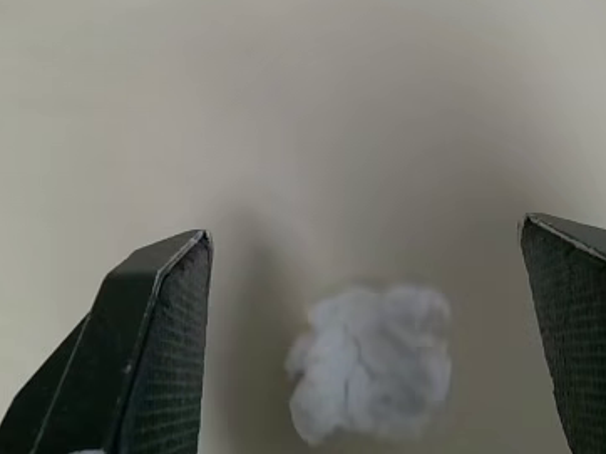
depth at the small crumpled white wad (cm) ... 12.3
width across the small crumpled white wad (cm) ... 3.2
